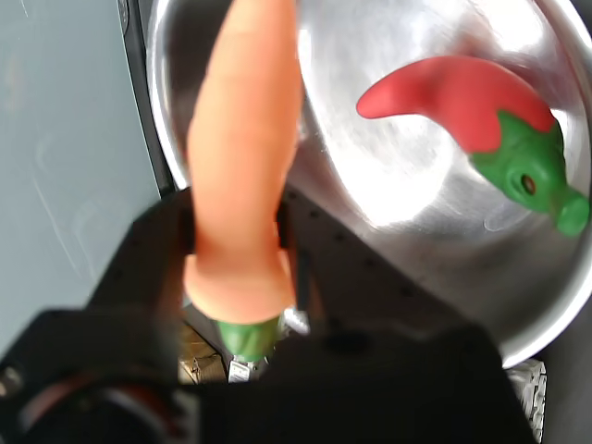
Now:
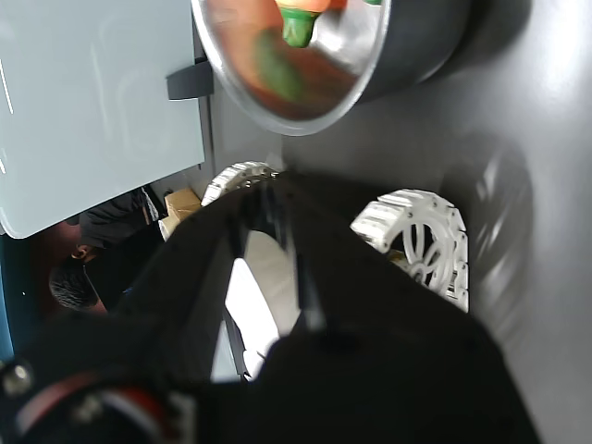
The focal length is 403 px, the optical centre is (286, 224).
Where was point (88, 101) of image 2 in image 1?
[51, 269]
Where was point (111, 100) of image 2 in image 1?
[77, 262]
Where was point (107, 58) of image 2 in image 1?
[61, 214]
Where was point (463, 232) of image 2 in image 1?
[543, 374]
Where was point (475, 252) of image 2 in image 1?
[553, 386]
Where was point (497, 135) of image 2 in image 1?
hidden
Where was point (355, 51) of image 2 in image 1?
[411, 205]
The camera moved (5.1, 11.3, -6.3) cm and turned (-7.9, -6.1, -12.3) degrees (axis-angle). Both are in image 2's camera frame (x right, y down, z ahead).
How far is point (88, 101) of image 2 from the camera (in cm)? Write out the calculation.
In image 1: (51, 269)
Lens distortion: too large to triangulate
Depth by eye ~ 46.9 cm
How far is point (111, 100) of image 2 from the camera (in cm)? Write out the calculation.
In image 1: (77, 262)
Lens distortion: too large to triangulate
Depth by eye ~ 49.0 cm
